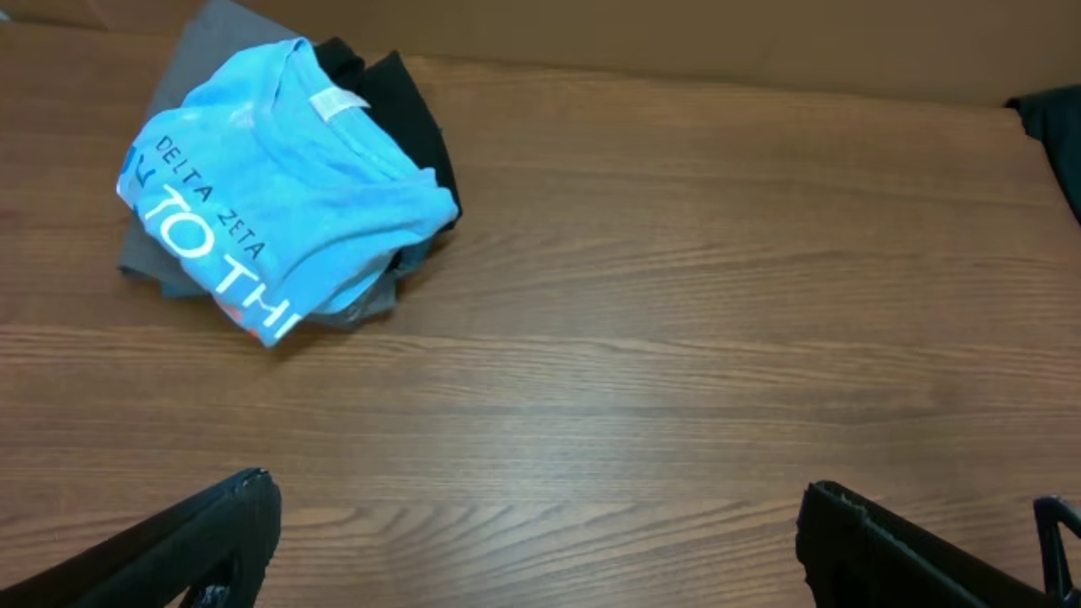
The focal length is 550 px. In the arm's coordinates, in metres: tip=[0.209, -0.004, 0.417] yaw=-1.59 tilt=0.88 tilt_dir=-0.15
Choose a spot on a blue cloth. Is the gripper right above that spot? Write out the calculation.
Blue cloth: at (272, 186)
Where the gripper would land: (464, 536)
Offset right in the image: about -0.175 m
Offset up in the image: about 0.258 m
Image right, in the arm's axes = (cos(yaw), sin(yaw)) = (cos(-1.59), sin(-1.59)) = (-0.019, -1.000)
Image up, in the arm's axes = (-sin(yaw), cos(yaw)) = (1.000, -0.019)
Move = offset right * image right + offset up * image up = -0.175 * (-0.019, -1.000) + 0.258 * (1.000, -0.019) = (0.261, 0.170) m
Target = tip + move = (0.209, -0.004) + (0.261, 0.170) = (0.470, 0.166) m
Distance to move = sqrt(0.261^2 + 0.170^2) = 0.311 m
Lined up (within 0.02 m)? 0.311 >= 0.02, so no
